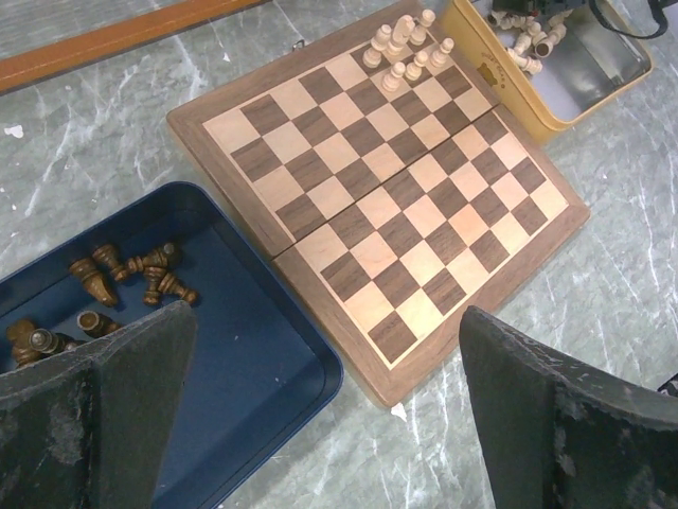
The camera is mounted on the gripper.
**Is point (33, 397) nearer to the point the photo was taken from than point (335, 37)?
Options: Yes | No**
Yes

**What distance separates point (266, 181) from the camera?
Options: 0.37 m | 0.57 m**
0.37 m

**Estimate how far from the lens point (262, 363) is.
Options: 0.60 m | 0.35 m**
0.35 m

**distance from camera to point (406, 271)?
Options: 1.41 m | 0.73 m | 2.73 m | 0.38 m**
0.38 m

**Roughly how far is point (266, 181) from point (262, 363) in the actual scene?
Options: 0.01 m | 0.07 m | 0.14 m | 0.03 m**
0.14 m

**How far does point (395, 186) lie from the point of view of this shot?
Options: 0.93 m | 1.42 m | 0.40 m | 0.61 m**
0.40 m

**What's the camera depth reading for point (300, 172)?
Options: 0.38 m | 0.10 m | 0.19 m**
0.38 m

**how far is it point (406, 271) to point (33, 397)
Options: 0.32 m | 0.46 m**
0.32 m

